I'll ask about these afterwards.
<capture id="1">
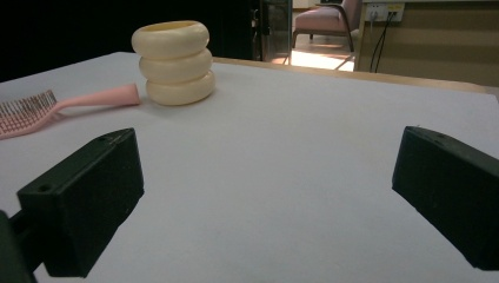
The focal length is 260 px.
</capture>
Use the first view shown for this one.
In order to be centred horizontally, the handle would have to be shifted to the right.
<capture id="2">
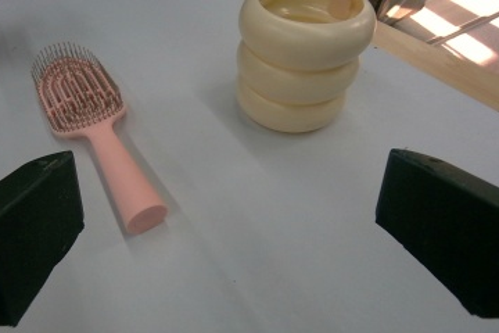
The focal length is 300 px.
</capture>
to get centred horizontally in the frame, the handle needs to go right.
